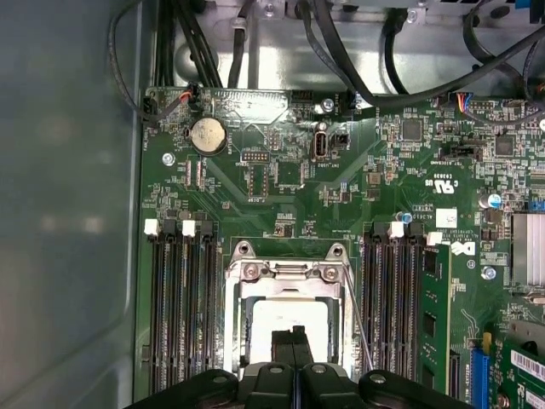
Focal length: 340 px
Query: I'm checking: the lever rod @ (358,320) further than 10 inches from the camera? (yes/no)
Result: no
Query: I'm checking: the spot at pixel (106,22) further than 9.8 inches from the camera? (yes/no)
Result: no
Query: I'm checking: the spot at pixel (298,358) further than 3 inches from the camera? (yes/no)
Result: yes
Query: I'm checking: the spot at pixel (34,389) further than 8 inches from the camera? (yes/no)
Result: no
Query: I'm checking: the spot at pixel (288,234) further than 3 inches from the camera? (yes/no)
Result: yes
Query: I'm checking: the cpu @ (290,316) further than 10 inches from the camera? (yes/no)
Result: no
